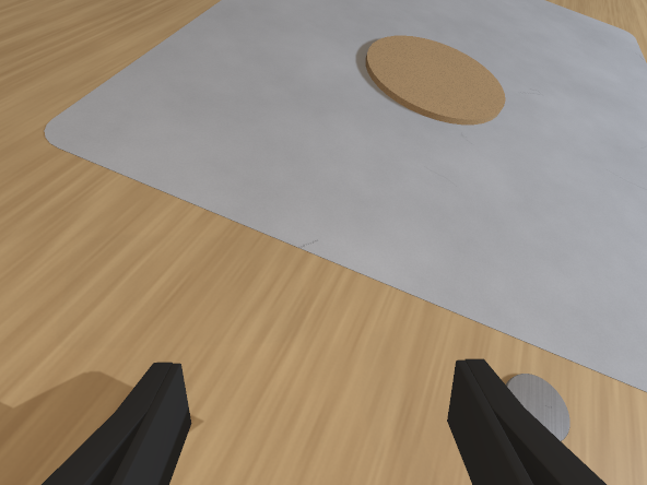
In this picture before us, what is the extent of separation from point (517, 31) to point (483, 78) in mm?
128

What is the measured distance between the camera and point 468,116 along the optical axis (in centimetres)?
25.2

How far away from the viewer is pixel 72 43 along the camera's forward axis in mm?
214

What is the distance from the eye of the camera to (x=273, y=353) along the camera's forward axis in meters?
0.14

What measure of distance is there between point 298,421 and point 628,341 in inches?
5.88

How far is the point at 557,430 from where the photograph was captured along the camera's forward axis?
140mm

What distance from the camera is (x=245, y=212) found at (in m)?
0.17

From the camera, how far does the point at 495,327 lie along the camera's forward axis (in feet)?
0.54

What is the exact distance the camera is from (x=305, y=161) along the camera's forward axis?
0.20 m

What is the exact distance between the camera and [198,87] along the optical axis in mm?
215

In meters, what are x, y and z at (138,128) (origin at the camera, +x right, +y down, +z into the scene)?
(-0.087, -0.054, 0.186)

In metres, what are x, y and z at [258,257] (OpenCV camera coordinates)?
(-0.026, 0.006, 0.158)

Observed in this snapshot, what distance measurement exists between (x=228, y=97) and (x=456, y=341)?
0.547ft

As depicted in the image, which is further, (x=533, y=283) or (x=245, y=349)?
(x=533, y=283)

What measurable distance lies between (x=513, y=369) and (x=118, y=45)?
255 mm

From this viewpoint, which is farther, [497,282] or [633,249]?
[633,249]

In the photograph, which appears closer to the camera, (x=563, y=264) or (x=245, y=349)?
(x=245, y=349)
